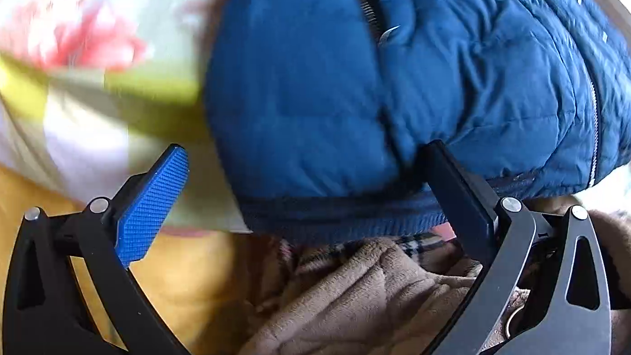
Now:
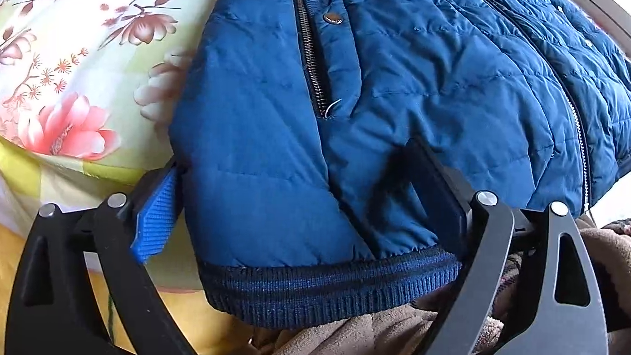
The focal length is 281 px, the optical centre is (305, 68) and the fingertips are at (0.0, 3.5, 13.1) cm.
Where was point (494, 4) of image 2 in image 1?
out of view
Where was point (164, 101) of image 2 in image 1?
[204, 13]
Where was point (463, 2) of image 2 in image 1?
out of view
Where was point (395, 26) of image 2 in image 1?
out of view
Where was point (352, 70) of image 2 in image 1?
[406, 2]
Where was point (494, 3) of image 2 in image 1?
out of view
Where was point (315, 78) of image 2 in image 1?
[368, 5]
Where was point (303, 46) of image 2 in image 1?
out of view
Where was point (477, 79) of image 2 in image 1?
[514, 36]
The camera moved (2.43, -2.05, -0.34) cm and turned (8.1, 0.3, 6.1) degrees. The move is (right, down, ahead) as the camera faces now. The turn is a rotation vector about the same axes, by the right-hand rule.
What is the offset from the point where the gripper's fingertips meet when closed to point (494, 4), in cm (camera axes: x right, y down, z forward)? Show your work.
Same point in image 1: out of view, so can't triangulate
Depth by eye ≈ 23.4 cm
Right of the camera ≈ 19.2 cm
Down from the camera ≈ -6.5 cm
Offset = (right, down, depth) - fingertips = (19.2, -6.5, 23.4) - (0.0, 3.5, 13.1) = (19.2, -10.0, 10.3) cm
Would closing now pinch that exact spot? no
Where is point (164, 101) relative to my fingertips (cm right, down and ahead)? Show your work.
Same point in image 1: (204, 13)
Lens distortion: too large to triangulate
Depth by eye ≈ 14.2 cm
Right of the camera ≈ -7.9 cm
Down from the camera ≈ 1.9 cm
Offset = (right, down, depth) - fingertips = (-7.9, 1.9, 14.2) - (0.0, 3.5, 13.1) = (-7.9, -1.6, 1.1) cm
Would closing now pinch that exact spot? no
